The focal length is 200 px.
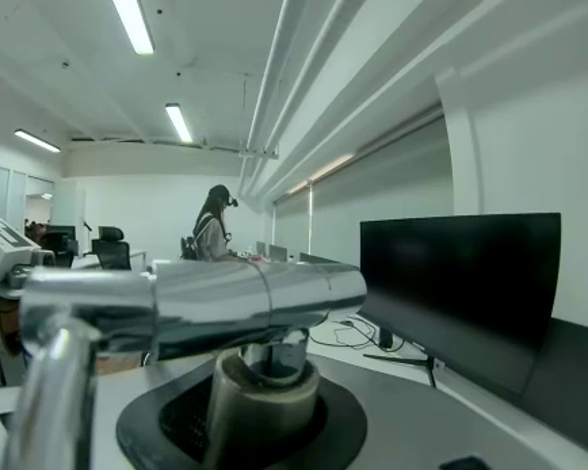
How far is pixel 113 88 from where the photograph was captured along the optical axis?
6.976 feet

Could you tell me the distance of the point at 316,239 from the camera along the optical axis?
2.336 metres

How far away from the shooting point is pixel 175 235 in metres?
4.026

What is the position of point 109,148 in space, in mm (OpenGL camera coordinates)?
(-4483, 2277, -3595)

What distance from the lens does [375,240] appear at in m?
0.728

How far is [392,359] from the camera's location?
2.032ft

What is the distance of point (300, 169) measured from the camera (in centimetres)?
231.9

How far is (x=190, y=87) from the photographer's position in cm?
256.7

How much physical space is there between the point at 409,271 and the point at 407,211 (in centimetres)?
66.0

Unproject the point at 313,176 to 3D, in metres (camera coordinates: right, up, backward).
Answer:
(0.233, 0.659, -2.317)

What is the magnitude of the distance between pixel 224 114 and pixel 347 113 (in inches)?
118.86

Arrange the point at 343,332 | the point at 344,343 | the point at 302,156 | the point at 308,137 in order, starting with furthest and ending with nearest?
1. the point at 302,156
2. the point at 308,137
3. the point at 343,332
4. the point at 344,343

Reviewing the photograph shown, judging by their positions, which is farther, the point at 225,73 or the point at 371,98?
the point at 225,73

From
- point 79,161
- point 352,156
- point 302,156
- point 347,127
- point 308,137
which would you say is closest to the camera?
point 347,127

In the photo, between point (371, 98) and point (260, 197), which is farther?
point (260, 197)

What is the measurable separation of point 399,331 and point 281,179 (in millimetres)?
2692

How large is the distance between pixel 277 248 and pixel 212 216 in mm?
1167

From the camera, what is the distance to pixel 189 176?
4.257m

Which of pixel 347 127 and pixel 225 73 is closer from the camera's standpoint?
pixel 347 127

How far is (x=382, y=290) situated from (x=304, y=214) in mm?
2081

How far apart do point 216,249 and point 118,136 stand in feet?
16.255

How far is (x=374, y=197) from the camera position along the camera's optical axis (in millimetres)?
1404

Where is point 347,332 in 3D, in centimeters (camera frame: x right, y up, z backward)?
(24.5, -42.1, -85.5)
